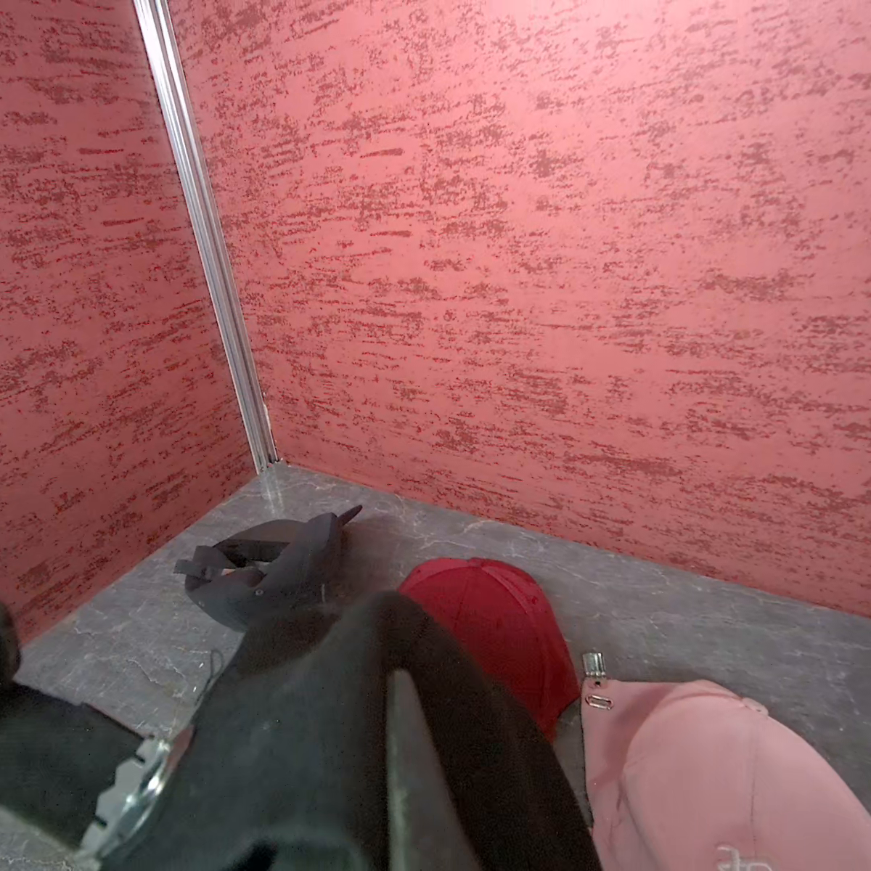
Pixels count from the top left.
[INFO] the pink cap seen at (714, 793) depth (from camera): 34.0 cm
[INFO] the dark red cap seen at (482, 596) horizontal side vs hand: right
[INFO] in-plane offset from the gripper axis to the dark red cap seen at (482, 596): right 9.2 cm and down 24.2 cm
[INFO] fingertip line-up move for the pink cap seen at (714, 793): right 23.2 cm and down 27.8 cm
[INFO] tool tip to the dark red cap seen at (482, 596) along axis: 27.3 cm
